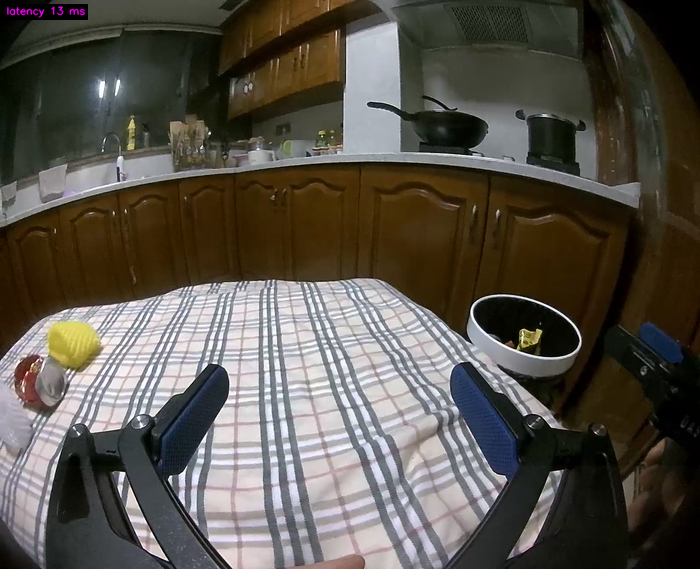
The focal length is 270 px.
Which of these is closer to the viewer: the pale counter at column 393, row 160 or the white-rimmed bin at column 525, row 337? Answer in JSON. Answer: {"answer": "white-rimmed bin"}
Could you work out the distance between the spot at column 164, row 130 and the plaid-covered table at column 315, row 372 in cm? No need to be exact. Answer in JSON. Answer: {"answer_cm": 208}
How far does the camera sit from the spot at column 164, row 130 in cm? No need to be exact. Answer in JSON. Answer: {"answer_cm": 142}
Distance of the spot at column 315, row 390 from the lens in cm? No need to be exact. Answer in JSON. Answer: {"answer_cm": 27}
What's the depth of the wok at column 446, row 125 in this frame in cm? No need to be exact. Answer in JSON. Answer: {"answer_cm": 79}
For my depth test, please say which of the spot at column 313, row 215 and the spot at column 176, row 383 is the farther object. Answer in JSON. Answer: {"answer": "spot at column 313, row 215"}
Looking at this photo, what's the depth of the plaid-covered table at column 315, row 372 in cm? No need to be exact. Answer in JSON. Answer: {"answer_cm": 30}
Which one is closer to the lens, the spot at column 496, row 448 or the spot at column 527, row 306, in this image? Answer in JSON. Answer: {"answer": "spot at column 496, row 448"}
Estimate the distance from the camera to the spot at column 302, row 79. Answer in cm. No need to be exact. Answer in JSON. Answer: {"answer_cm": 122}
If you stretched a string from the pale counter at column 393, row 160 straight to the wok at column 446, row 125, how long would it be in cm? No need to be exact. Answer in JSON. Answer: {"answer_cm": 28}
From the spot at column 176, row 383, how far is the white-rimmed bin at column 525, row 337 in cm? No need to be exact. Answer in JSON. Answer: {"answer_cm": 52}
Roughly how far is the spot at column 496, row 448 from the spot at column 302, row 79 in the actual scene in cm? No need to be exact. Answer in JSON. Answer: {"answer_cm": 173}
